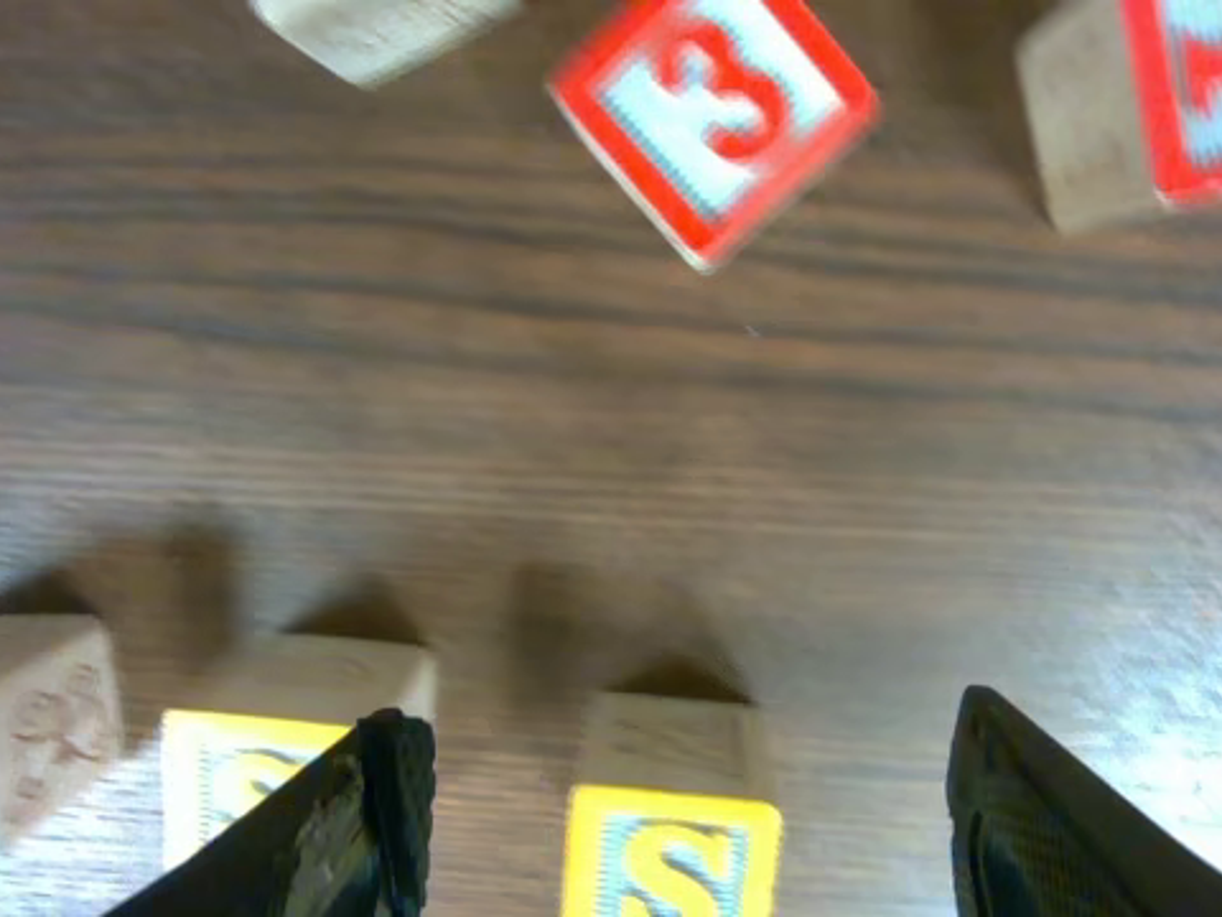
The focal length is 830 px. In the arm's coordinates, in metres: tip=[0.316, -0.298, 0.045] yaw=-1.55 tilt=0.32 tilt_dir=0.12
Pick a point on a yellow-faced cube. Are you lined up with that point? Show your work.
Yellow-faced cube: pixel (675, 816)
Where the gripper would land: (667, 611)
Offset right in the image ≈ 0.003 m
Offset up in the image ≈ -0.021 m
Image right, in the arm's axes = (cos(yaw), sin(yaw)) = (cos(-1.55), sin(-1.55)) = (0.021, -1.000)
Image up, in the arm's axes = (-sin(yaw), cos(yaw)) = (1.000, 0.021)
Move = offset right × image right + offset up × image up = 0.003 × (0.021, -1.000) + (-0.021) × (1.000, 0.021) = (-0.021, -0.003) m
Target = tip + move = (0.316, -0.298) + (-0.021, -0.003) = (0.295, -0.301) m
Length of the move = √((-0.021)² + (-0.003)²) = 0.021 m
Lined up (within 0.02 m)? 0.021 ≥ 0.02, so no
